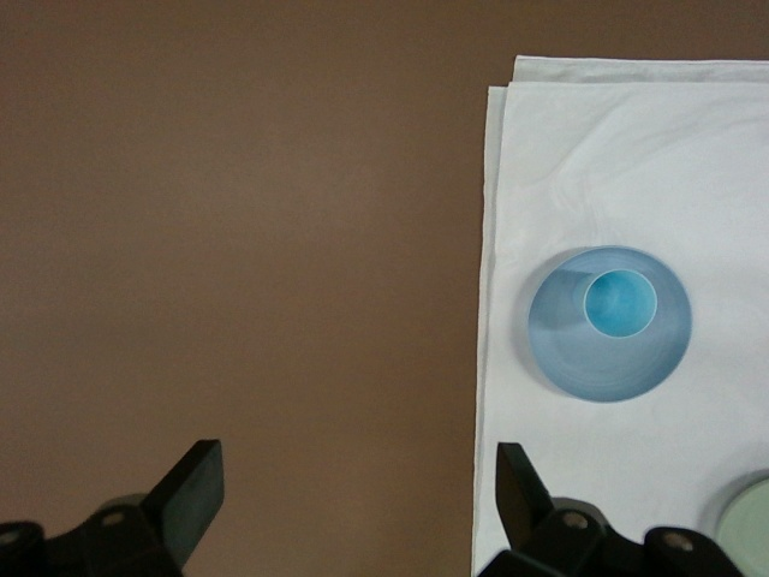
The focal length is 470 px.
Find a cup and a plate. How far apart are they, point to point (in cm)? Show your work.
Cup: pixel (620, 303), depth ≈ 56.6 cm
Plate: pixel (577, 349), depth ≈ 59.1 cm
Gap across the image ≈ 7.3 cm
Depth gap = 59.1 - 56.6 = 2.5 cm
Total distance = sqrt(gap across the image^2 + depth gap^2) = sqrt(7.3^2 + 2.5^2) = 7.7 cm
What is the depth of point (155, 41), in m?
0.60
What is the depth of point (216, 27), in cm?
58.9
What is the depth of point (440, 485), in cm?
64.6
